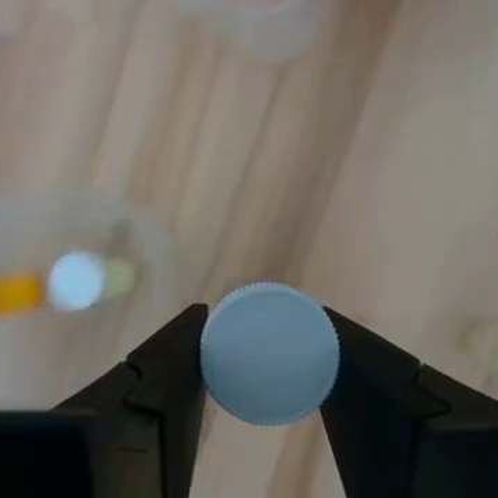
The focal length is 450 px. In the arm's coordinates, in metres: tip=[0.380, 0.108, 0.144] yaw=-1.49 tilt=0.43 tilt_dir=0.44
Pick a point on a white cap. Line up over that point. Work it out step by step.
White cap: pixel (270, 352)
Where the gripper would land: (267, 331)
Gap right in the image ≈ 0.003 m
Gap up in the image ≈ 0.000 m
Image right, in the arm's axes = (cos(yaw), sin(yaw)) = (cos(-1.49), sin(-1.49)) = (0.081, -0.997)
Image up, in the arm's axes = (-sin(yaw), cos(yaw)) = (0.997, 0.081)
Move = gap right · image right + gap up · image up = 0.003 · (0.081, -0.997) + 0.000 · (0.997, 0.081) = (0.000, -0.003) m
New position = tip + move = (0.380, 0.108) + (0.000, -0.003) = (0.380, 0.105) m
Distance to move = √(0.000² + (-0.003)²) = 0.003 m
Lined up already (within 0.02 m)? 0.003 < 0.02, so yes
